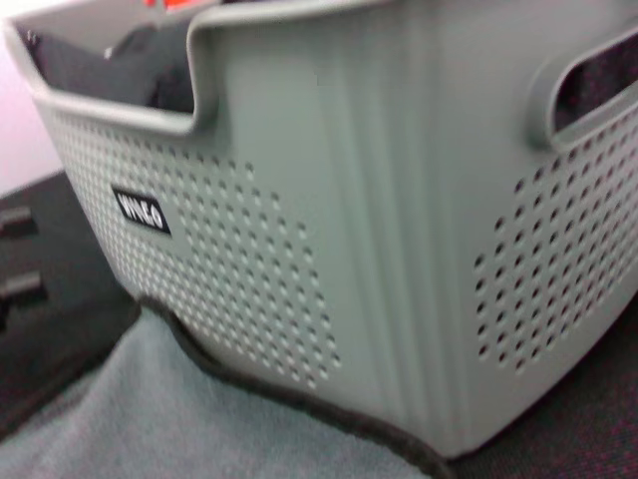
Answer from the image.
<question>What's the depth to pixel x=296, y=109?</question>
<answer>Its depth is about 19.0cm.</answer>
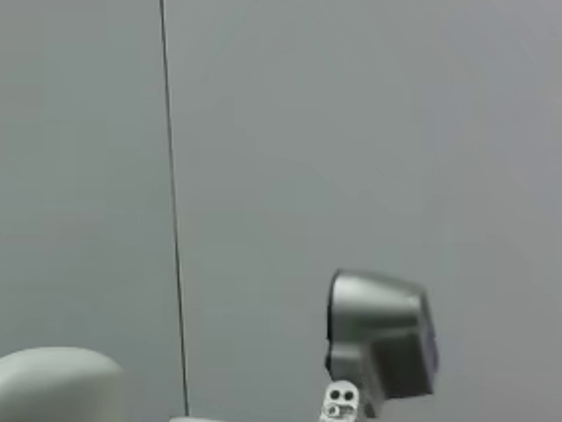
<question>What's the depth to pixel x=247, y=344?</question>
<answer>Its depth is about 78.8cm.</answer>
